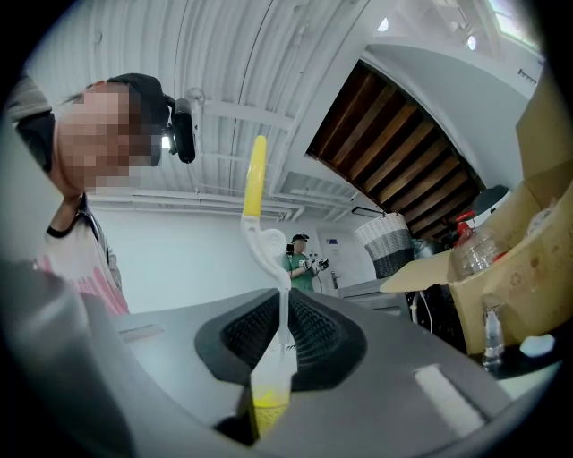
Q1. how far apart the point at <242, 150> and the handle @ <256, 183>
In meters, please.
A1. 1.78 meters

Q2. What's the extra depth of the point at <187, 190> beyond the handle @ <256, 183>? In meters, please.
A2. 1.73 meters

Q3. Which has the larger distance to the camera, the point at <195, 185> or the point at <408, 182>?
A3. The point at <195, 185>

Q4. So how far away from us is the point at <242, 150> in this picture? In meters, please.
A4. 1.55 meters

